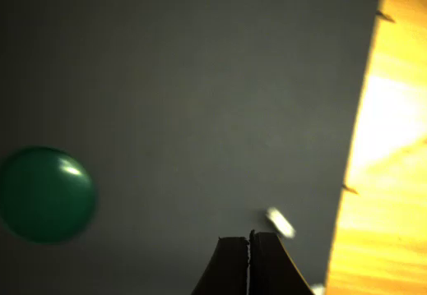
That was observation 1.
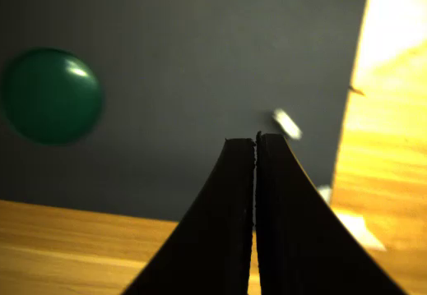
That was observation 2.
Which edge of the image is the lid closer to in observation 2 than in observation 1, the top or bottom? Top.
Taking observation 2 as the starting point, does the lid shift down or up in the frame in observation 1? Down.
